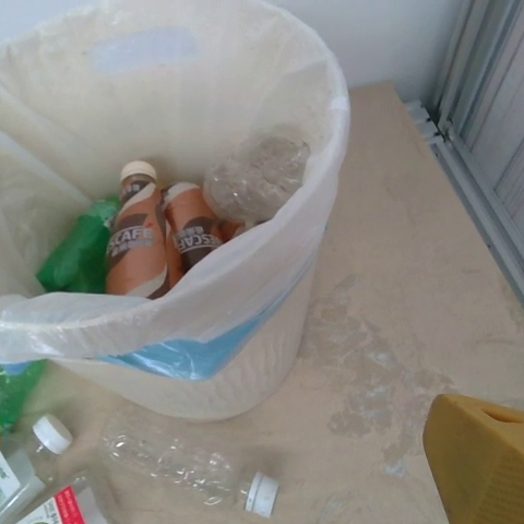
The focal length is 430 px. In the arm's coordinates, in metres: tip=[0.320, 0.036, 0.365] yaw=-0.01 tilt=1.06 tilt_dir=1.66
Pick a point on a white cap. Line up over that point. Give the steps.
White cap: at (262, 495)
Spot straight below the gripper: (282, 511)
Offset right in the image ≈ -0.013 m
Offset up in the image ≈ 0.009 m
Image right, in the arm's axes = (cos(yaw), sin(yaw)) = (cos(-0.01), sin(-0.01)) = (1.000, -0.010)
Image up, in the arm's axes = (-sin(yaw), cos(yaw)) = (0.010, 1.000)
Move = offset right × image right + offset up × image up = -0.013 × (1.000, -0.010) + 0.009 × (0.010, 1.000) = (-0.013, 0.009) m
Target = tip + move = (0.320, 0.036) + (-0.013, 0.009) = (0.307, 0.045) m
Length of the move = √((-0.013)² + 0.009²) = 0.016 m
Lined up to begin with (within 0.02 m)? 0.016 < 0.02, so yes
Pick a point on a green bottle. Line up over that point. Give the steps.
Green bottle: at (73, 257)
Spot straight below the gripper: (282, 511)
Offset right in the image ≈ -0.149 m
Offset up in the image ≈ 0.175 m
Image right, in the arm's axes = (cos(yaw), sin(yaw)) = (cos(-0.01), sin(-0.01)) = (1.000, -0.010)
Image up, in the arm's axes = (-sin(yaw), cos(yaw)) = (0.010, 1.000)
Move = offset right × image right + offset up × image up = -0.149 × (1.000, -0.010) + 0.175 × (0.010, 1.000) = (-0.147, 0.176) m
Target = tip + move = (0.320, 0.036) + (-0.147, 0.176) = (0.173, 0.212) m
Length of the move = √((-0.147)² + 0.176²) = 0.229 m
Lined up to begin with (within 0.02 m)? 0.229 ≥ 0.02, so no
